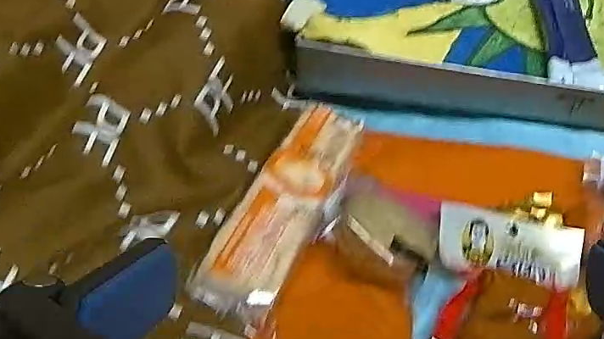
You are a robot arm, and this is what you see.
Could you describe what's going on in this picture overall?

Several packaged items lie on a colourful surface of orange and light blue, next to brown fabric with a white pattern. A grey-sided tray or box with a bright, multicoloured surface sits at the top right. Parts of a gripper with blue pads show at the lower edges, and the picture is somewhat blurry.

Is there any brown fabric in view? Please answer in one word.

Yes

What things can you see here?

Patterned brown fabric, several packets, a grey-sided tray or box, orange and light blue surfaces, gripper fingers

In the real world, how wide is the orange wafer pack located at (286, 212), in metres? Round it. Digits only.

0.04

